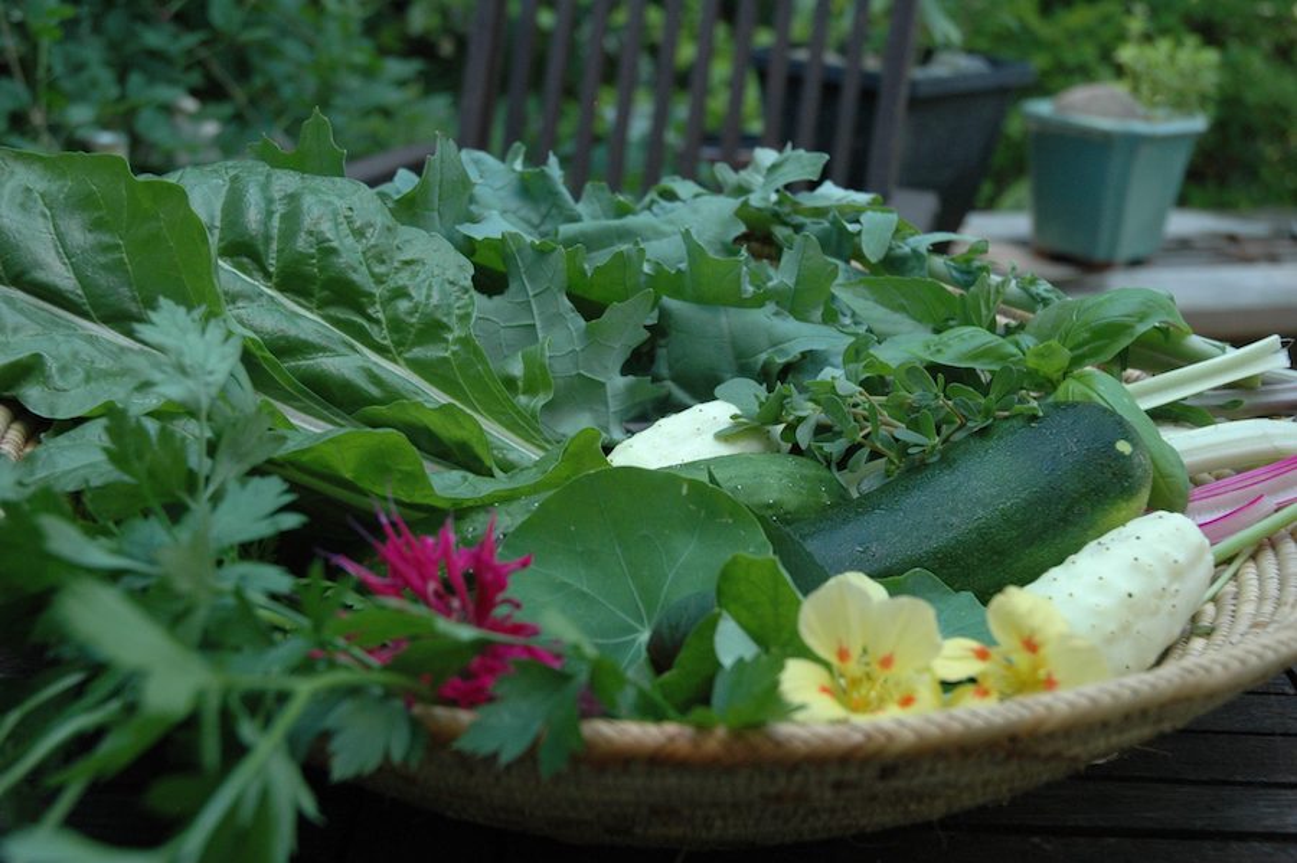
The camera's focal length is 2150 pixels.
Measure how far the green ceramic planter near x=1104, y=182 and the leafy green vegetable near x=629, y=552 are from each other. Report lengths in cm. Approximately 147.9 cm.
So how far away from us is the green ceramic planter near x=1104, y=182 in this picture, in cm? I'd estimate 213.9 cm.
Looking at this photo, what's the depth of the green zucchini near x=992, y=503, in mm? About 857 mm.
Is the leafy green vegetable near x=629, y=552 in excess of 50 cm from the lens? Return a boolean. True
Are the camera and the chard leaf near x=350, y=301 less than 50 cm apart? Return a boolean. False
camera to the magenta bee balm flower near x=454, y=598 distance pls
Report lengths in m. That's 0.696 m.
